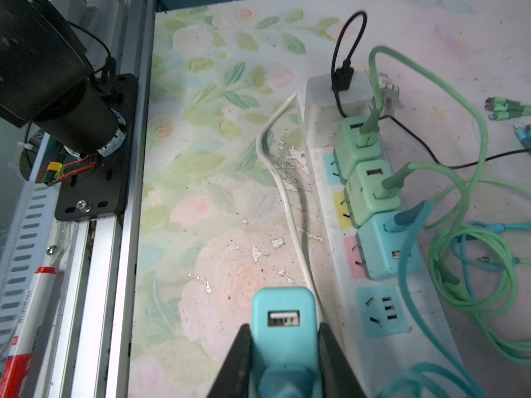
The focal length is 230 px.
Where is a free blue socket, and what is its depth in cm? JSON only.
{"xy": [382, 310], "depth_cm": 18.0}
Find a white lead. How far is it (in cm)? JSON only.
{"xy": [285, 204], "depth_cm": 24.8}
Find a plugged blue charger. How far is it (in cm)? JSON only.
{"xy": [384, 247], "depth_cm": 15.5}
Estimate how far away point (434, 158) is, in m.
0.264
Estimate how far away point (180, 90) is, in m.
0.318
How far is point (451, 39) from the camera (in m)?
0.338
